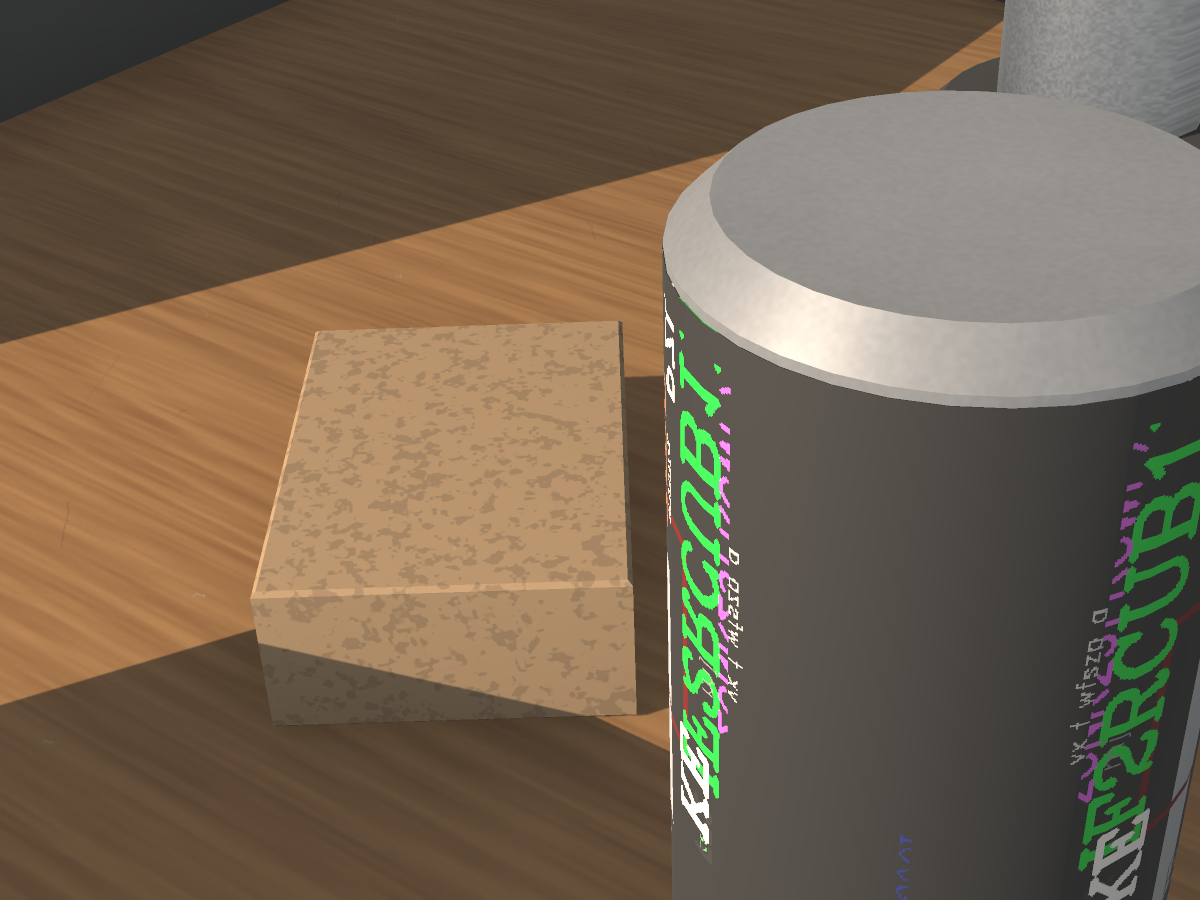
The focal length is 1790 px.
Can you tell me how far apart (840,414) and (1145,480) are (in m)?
0.025

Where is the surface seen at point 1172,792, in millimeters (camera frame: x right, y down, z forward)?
(54, 32, 168)

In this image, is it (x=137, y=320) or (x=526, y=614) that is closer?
(x=526, y=614)

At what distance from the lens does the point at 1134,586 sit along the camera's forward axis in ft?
0.478

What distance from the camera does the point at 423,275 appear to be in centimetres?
42.9

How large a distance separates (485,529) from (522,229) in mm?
168

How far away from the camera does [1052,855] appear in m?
0.161

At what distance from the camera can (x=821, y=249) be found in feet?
0.476

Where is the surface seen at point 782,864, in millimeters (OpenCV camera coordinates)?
(17, 39, 169)

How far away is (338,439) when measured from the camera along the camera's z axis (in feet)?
1.044

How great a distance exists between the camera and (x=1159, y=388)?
13.5 centimetres

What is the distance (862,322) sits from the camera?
0.137 m

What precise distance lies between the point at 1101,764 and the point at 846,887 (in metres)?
0.026

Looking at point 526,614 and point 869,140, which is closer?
point 869,140

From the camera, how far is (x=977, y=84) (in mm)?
426

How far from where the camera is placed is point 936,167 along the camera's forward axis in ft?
0.516

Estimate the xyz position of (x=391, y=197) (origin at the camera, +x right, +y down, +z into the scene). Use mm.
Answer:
(-54, -66, 466)

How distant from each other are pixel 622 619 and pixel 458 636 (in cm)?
2.6

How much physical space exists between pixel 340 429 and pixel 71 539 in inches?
2.49

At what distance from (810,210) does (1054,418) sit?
0.029 metres

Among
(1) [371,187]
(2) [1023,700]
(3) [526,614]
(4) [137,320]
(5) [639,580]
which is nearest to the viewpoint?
(2) [1023,700]

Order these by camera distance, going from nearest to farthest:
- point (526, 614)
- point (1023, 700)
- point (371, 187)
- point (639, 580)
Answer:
point (1023, 700) < point (526, 614) < point (639, 580) < point (371, 187)
